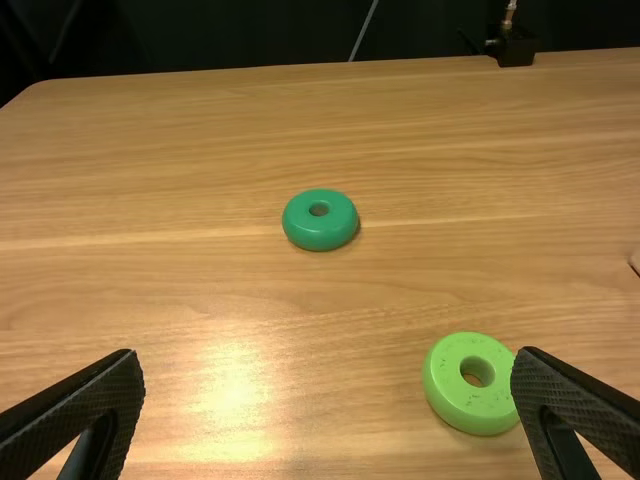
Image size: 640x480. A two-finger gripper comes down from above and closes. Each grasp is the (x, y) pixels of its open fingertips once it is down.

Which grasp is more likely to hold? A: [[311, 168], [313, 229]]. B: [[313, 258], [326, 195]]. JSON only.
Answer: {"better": "B", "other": "finger_hits_object"}

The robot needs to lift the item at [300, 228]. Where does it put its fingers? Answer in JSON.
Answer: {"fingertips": [[270, 227], [370, 221]]}

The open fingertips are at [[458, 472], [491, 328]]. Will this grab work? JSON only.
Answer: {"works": true}

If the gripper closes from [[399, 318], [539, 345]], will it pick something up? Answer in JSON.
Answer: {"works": false, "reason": "slips"}

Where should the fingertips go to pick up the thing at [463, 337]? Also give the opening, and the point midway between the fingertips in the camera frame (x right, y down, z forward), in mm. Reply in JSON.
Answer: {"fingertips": [[405, 356], [536, 427]], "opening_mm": 71, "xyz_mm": [76, 81, 206]}

